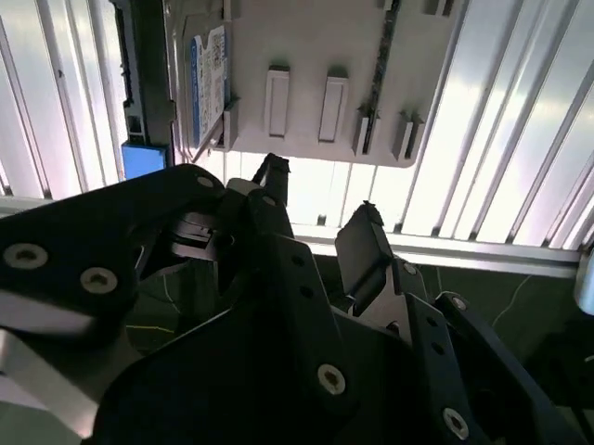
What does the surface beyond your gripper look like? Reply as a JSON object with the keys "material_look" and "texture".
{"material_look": "shiny silver metal", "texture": "parallel ridges or grooves"}
I want to know how far the point seen at (306, 37) is from the camera.
about 28.1 centimetres
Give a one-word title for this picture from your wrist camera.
Gripper
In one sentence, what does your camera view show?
A black two-fingered gripper with visible screws reaches toward a grey plastic part with raised tabs, which sits on a brightly lit, ridged metallic surface.
Find how much deeper the point at (423, 71) is than the point at (525, 395) in this image.
about 20.8 centimetres
